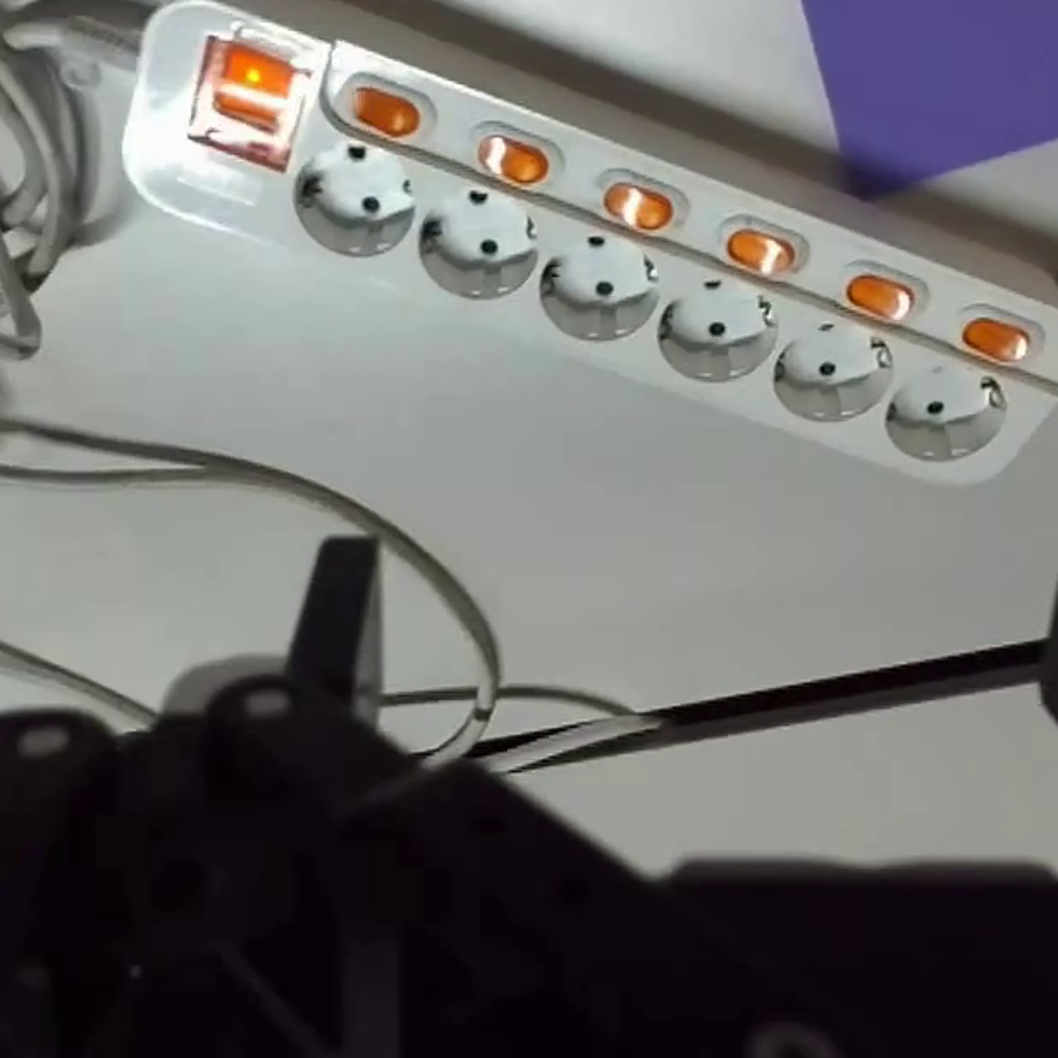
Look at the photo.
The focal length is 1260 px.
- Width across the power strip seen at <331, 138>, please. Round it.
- approximately 8cm
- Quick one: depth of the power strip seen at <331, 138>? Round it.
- approximately 39cm
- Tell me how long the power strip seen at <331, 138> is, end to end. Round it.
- approximately 31cm
